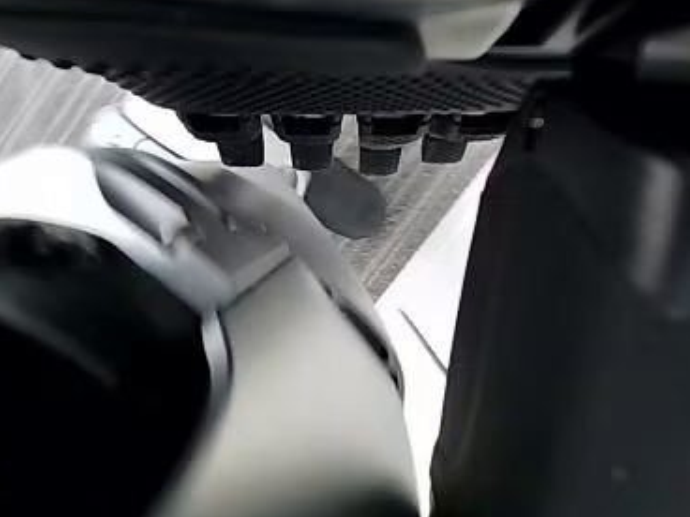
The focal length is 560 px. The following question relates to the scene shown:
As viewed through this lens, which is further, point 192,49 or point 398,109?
point 398,109

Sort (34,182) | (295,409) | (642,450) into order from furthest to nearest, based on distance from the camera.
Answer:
(34,182) > (295,409) > (642,450)

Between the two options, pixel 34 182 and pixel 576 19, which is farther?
pixel 34 182

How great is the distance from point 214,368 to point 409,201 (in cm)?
54.3

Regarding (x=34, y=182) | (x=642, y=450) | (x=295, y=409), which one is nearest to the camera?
(x=642, y=450)

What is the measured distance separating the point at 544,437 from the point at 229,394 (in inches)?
1.38

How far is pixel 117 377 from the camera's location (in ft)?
0.237

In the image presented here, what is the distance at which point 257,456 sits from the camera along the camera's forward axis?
6.3 cm

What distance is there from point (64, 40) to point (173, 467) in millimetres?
47

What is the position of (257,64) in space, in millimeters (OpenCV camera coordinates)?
(-10, -22, 62)

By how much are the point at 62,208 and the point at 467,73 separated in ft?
0.255

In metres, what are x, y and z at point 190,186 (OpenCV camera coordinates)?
(-0.032, -0.015, 0.114)

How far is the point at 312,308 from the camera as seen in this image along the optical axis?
88mm

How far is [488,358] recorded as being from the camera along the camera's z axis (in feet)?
0.200

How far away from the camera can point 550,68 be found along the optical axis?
59 mm

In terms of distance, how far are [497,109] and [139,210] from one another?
6.7 cm

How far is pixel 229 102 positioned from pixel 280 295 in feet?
0.098

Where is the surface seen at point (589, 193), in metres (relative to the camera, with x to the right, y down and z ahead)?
(0.021, -0.005, 0.048)

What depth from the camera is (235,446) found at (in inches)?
2.44

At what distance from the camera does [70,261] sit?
8.9 centimetres

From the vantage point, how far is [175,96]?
77 millimetres

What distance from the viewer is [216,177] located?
12.3 cm

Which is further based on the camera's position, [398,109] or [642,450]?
[398,109]
